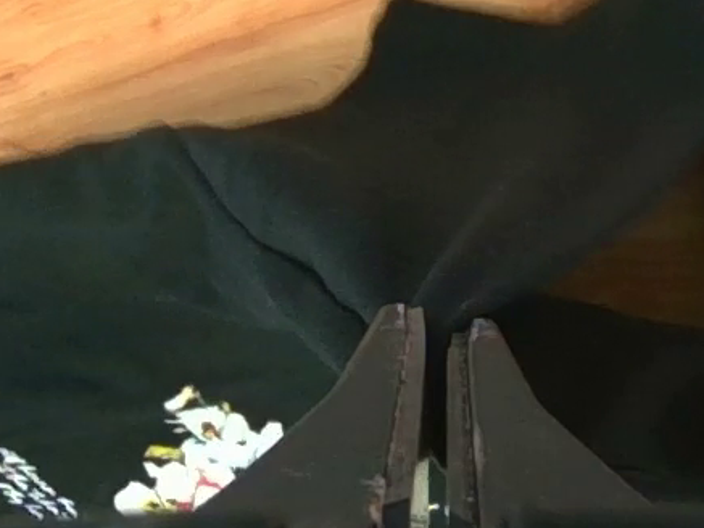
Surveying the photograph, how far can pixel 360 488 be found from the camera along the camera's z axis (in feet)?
0.277

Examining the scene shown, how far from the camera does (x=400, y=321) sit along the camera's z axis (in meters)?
0.137

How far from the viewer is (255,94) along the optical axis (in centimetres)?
44.2

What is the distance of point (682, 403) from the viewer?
0.280m

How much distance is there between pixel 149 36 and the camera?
47.2cm

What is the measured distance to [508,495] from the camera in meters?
0.081

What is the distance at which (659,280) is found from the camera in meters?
0.353
